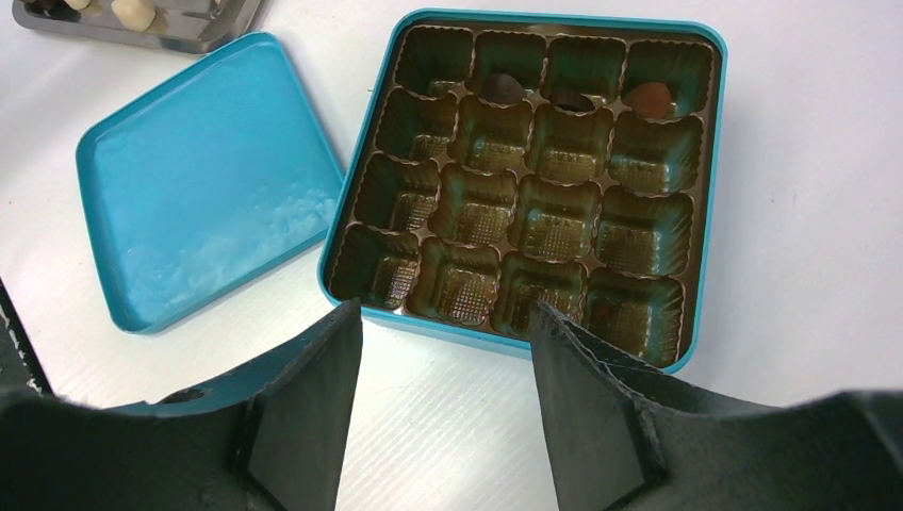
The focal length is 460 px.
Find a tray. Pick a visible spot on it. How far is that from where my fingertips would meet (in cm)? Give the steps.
Where the fingertips would meet: at (444, 309), depth ≈ 15.0 cm
Tray: at (522, 202), depth ≈ 26.6 cm
Ahead = object depth − fingertip depth = 26.6 − 15.0 = 11.6 cm
Right of the fingertips ≈ 4.4 cm
Down from the fingertips ≈ -4.8 cm
Straight-line distance = √(ahead² + right² + down²) = √(11.6² + 4.4² + (-4.8)²) = 13.3 cm
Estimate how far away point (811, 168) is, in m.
0.26
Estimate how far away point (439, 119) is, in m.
0.28
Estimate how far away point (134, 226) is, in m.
0.34
